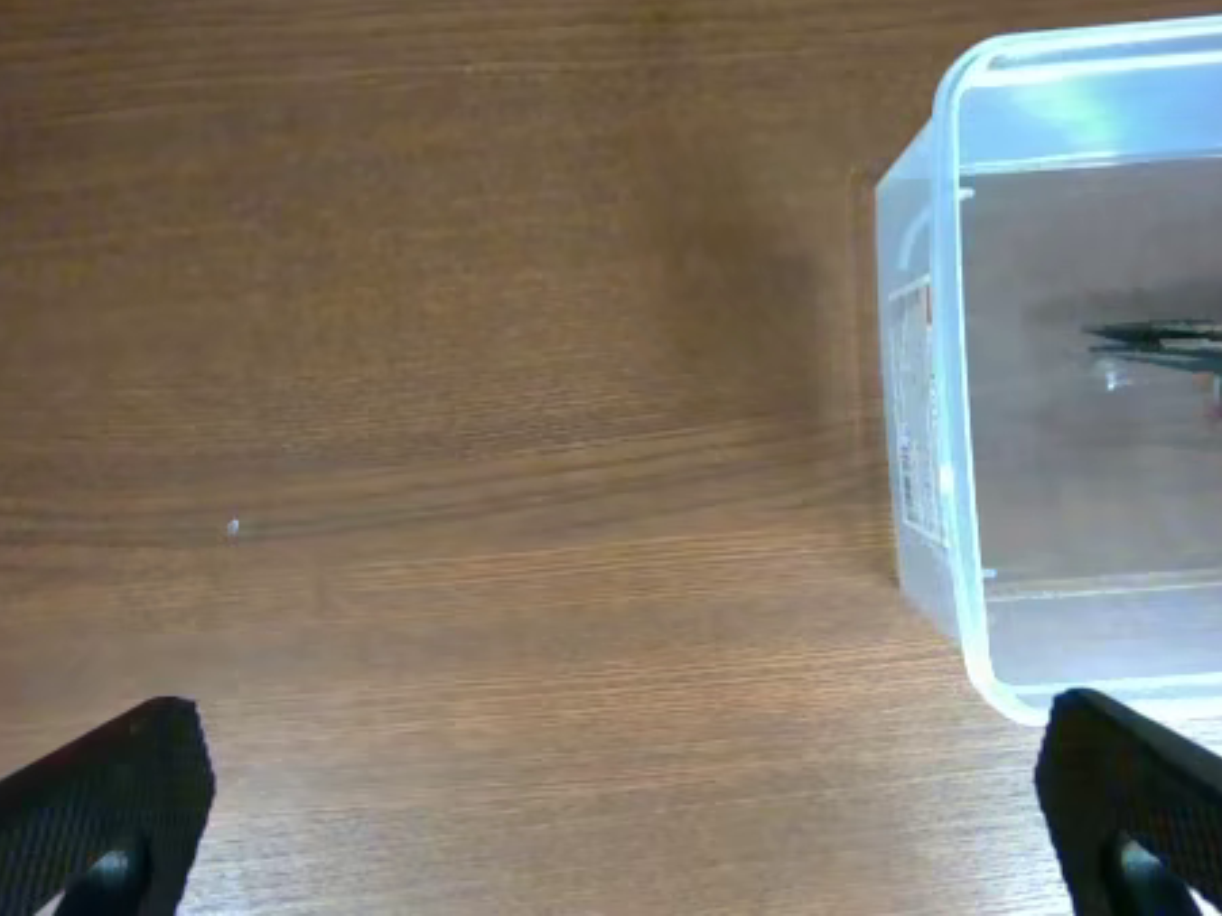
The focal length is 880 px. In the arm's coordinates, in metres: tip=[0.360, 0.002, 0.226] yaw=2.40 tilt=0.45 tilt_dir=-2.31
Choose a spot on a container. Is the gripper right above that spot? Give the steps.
Container: pixel (1198, 166)
Going straight down, the gripper lands at: (630, 519)
Offset right in the image ≈ 0.213 m
Offset up in the image ≈ 0.135 m
Image right, in the arm's axes = (cos(yaw), sin(yaw)) = (cos(2.40), sin(2.40)) = (-0.737, 0.675)
Image up, in the arm's axes = (-sin(yaw), cos(yaw)) = (-0.675, -0.737)
Move = offset right × image right + offset up × image up = 0.213 × (-0.737, 0.675) + 0.135 × (-0.675, -0.737) = (-0.248, 0.044) m
Goal = tip + move = (0.360, 0.002) + (-0.248, 0.044) = (0.112, 0.046) m
Length of the move = √((-0.248)² + 0.044²) = 0.252 m
Lined up (within 0.02 m)? 0.252 ≥ 0.02, so no
